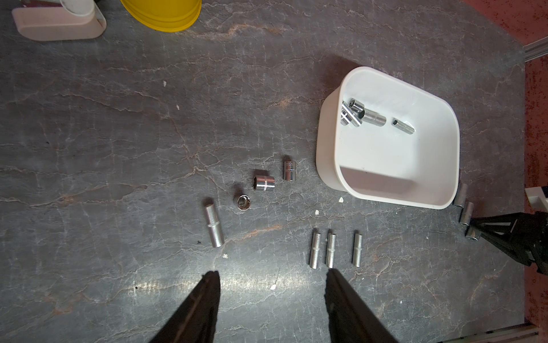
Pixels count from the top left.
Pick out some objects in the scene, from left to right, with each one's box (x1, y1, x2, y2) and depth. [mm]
1. yellow bucket: [121, 0, 202, 32], 215 mm
2. silver metal socket: [205, 204, 225, 248], 231 mm
3. silver metal socket: [235, 195, 251, 211], 236 mm
4. silver metal socket: [253, 176, 275, 191], 250 mm
5. silver metal socket: [284, 161, 297, 181], 268 mm
6. silver metal socket: [309, 231, 321, 269], 282 mm
7. white plastic container: [316, 67, 460, 209], 370 mm
8. silver metal socket: [326, 233, 336, 268], 291 mm
9. silver metal socket: [341, 110, 352, 126], 306 mm
10. silver metal socket: [342, 101, 362, 127], 314 mm
11. silver metal socket: [352, 232, 362, 268], 310 mm
12. silver metal socket: [361, 109, 386, 127], 327 mm
13. silver metal socket: [392, 118, 415, 134], 352 mm
14. silver metal socket: [453, 183, 468, 208], 402 mm

